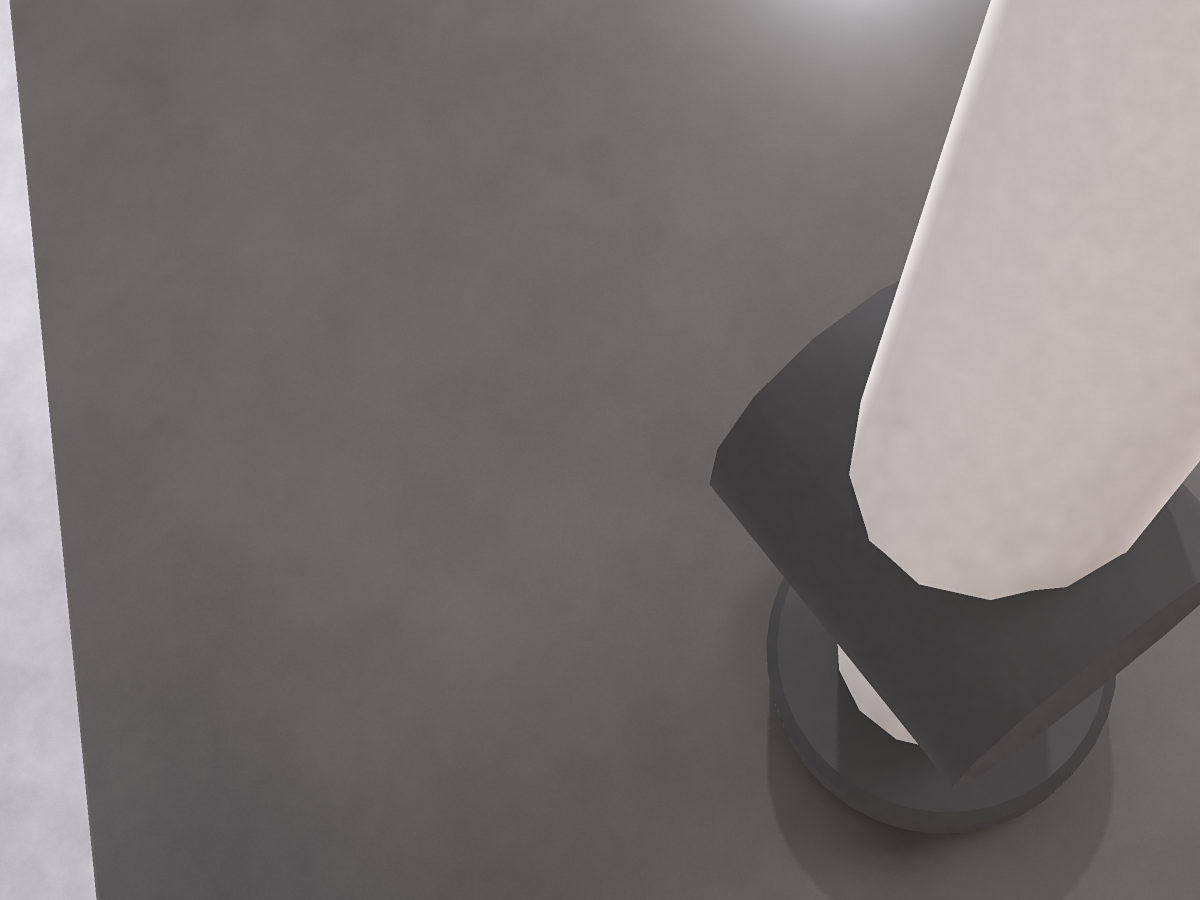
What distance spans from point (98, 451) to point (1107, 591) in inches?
17.59

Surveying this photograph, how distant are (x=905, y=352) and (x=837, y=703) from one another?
25.6 cm

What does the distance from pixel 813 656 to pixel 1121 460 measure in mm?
270

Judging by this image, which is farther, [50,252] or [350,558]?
[50,252]

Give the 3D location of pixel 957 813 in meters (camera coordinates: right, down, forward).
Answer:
(0.119, 0.121, 0.524)

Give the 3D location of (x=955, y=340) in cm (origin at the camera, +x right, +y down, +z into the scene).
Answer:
(6.3, -2.0, 28.1)

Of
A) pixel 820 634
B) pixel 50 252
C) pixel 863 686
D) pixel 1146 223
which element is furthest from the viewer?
pixel 50 252

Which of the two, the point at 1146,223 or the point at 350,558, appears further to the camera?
the point at 350,558

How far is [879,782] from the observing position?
1.739 ft

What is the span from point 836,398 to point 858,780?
20.4 cm

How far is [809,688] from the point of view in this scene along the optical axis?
544 mm

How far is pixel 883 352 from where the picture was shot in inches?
13.10

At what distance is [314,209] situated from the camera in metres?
0.679

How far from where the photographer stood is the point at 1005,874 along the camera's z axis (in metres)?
0.547

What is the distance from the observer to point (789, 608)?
0.554 meters

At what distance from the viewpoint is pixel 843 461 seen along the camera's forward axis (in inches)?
14.61

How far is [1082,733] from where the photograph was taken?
0.525 metres

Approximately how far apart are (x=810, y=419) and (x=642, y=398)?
25.4 centimetres

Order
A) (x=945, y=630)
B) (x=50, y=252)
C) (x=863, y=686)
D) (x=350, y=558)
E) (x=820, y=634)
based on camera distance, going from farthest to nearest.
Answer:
(x=50, y=252), (x=350, y=558), (x=820, y=634), (x=863, y=686), (x=945, y=630)

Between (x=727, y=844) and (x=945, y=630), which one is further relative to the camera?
(x=727, y=844)

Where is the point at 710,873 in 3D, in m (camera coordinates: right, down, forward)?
(0.039, 0.151, 0.563)

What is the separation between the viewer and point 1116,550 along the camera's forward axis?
341 millimetres

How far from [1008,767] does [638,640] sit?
14.4cm
